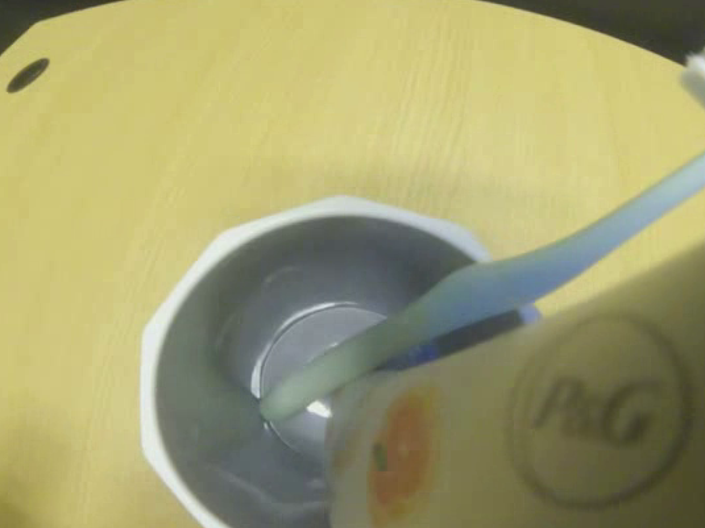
pixel (x=490, y=237) or pixel (x=514, y=59) in front = pixel (x=490, y=237)
pixel (x=521, y=198) or pixel (x=577, y=53) in front = pixel (x=521, y=198)
the wooden desktop at (x=135, y=161) z distance from camera = 268 mm
pixel (x=414, y=91) z distance from camera = 280 mm
the wooden desktop at (x=135, y=161) to pixel (x=414, y=91) straight line = 207 mm
pixel (x=374, y=133) range from camera = 266 mm
pixel (x=443, y=211) distance to camera = 242 mm
